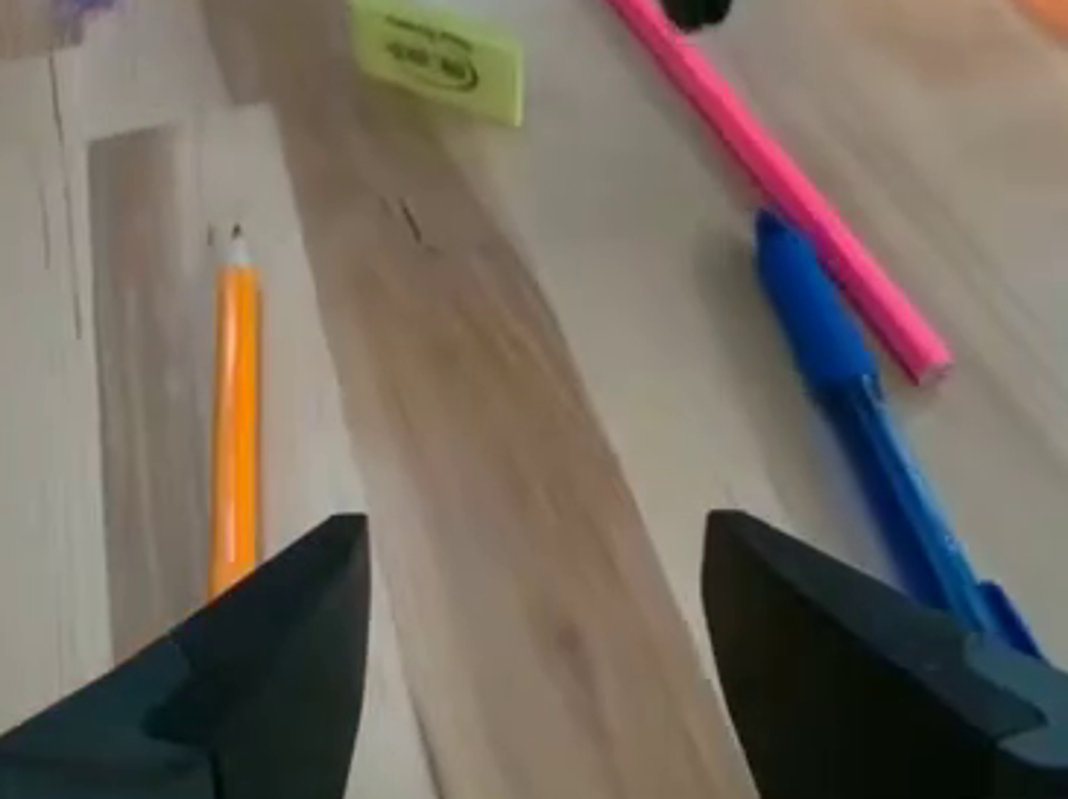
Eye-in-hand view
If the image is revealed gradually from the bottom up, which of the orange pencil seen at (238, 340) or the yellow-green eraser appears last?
the yellow-green eraser
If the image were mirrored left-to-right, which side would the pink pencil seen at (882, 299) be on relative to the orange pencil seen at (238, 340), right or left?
left
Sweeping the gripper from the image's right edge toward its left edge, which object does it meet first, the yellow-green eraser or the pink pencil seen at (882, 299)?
the pink pencil
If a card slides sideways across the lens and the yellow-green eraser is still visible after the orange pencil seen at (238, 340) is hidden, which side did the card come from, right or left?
left
